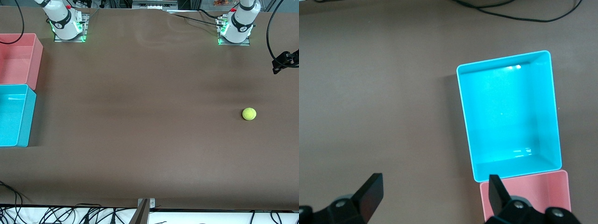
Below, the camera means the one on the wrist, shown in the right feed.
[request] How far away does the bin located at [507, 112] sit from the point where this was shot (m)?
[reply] 0.565 m, roughly.
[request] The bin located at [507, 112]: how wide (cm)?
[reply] 25.4 cm or so.
